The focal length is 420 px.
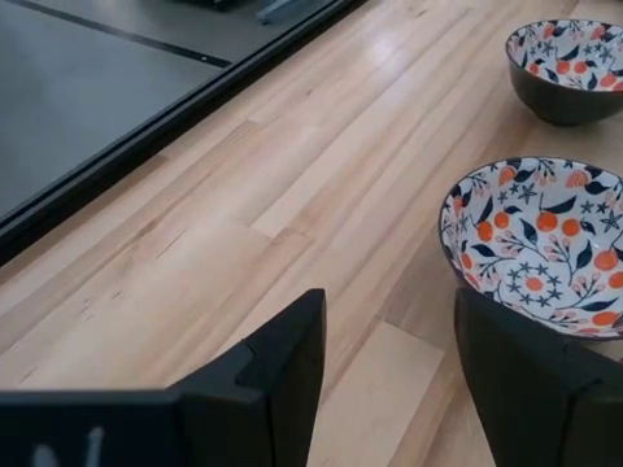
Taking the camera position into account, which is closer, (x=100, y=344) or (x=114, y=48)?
(x=100, y=344)

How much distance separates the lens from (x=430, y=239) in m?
0.280

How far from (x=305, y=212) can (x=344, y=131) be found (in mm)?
102

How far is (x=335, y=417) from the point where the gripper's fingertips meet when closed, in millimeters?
130

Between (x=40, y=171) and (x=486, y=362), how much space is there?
217.6 cm

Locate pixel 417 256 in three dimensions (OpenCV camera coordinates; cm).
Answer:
(7.0, 1.5, 27.3)

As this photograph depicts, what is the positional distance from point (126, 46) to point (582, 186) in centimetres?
291.9

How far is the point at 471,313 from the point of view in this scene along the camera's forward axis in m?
0.088

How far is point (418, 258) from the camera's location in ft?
0.891

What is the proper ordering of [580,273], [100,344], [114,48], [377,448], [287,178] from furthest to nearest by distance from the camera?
[114,48] > [287,178] > [100,344] > [580,273] > [377,448]

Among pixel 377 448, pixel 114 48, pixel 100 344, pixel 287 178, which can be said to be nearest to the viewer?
pixel 377 448

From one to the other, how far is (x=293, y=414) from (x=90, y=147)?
85.44 inches

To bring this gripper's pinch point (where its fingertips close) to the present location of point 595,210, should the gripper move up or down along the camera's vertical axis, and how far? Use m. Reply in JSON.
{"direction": "up", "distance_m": 0.034}

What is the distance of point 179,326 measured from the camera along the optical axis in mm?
264

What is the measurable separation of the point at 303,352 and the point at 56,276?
282 mm

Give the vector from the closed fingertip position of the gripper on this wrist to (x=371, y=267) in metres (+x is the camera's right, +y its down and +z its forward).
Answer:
(0.018, 0.002, 0.165)

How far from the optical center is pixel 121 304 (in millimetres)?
280

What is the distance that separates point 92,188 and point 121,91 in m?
2.191

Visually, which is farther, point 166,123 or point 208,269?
point 166,123

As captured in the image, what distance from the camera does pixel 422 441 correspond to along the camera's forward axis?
0.655 ft

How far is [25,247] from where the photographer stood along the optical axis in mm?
324

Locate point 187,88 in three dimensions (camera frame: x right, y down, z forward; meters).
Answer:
(-0.622, -0.736, 2.215)

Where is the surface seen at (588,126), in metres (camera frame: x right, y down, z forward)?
(0.237, -0.092, 0.336)

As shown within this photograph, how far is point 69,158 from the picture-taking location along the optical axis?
1929 mm

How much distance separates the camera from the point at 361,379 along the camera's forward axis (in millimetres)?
224

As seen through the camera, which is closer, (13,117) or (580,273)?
(580,273)

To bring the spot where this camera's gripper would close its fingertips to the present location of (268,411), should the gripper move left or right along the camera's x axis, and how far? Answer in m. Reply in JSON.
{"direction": "left", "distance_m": 0.028}
